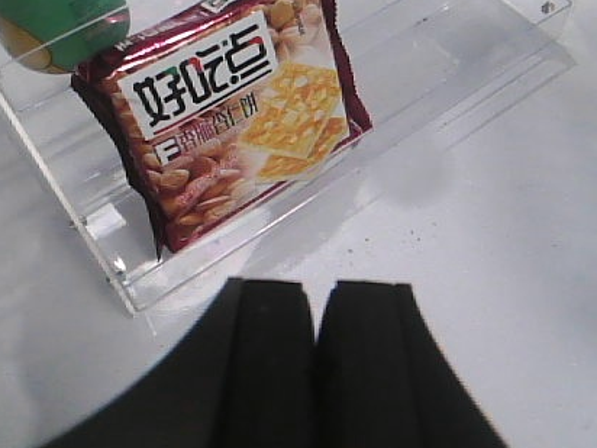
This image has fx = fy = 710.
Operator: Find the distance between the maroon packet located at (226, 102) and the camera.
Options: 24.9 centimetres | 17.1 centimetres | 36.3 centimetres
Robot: 36.3 centimetres
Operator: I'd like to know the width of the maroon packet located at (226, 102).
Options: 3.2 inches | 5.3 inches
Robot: 5.3 inches
